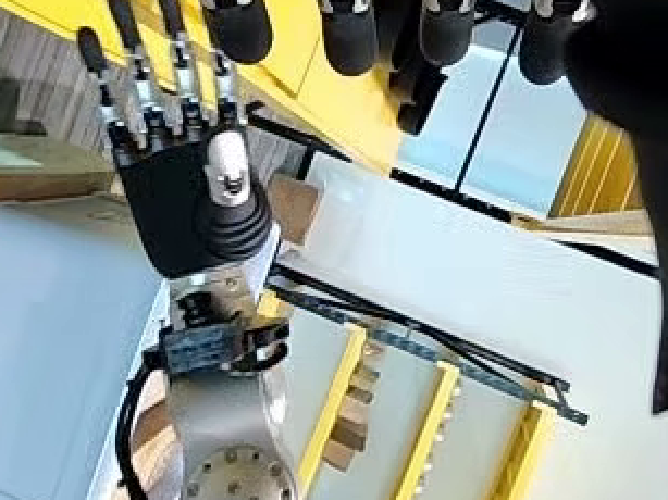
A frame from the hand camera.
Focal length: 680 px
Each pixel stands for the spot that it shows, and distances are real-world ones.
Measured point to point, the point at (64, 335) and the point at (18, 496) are 7.5 inches apart.
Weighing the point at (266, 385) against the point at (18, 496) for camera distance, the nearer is the point at (266, 385).
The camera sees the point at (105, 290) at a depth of 30.3 inches.
